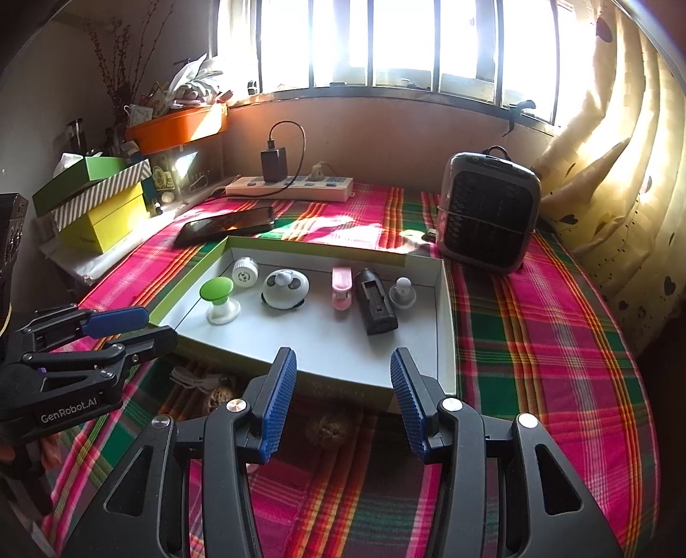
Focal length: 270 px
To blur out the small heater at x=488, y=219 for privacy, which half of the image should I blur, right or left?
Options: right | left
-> right
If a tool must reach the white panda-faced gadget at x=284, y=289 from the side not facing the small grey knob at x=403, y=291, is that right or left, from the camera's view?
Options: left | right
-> left
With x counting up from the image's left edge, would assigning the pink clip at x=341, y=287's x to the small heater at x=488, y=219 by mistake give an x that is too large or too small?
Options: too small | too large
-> too small
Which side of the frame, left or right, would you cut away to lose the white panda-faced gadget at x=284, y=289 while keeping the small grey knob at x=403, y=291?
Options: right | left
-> left
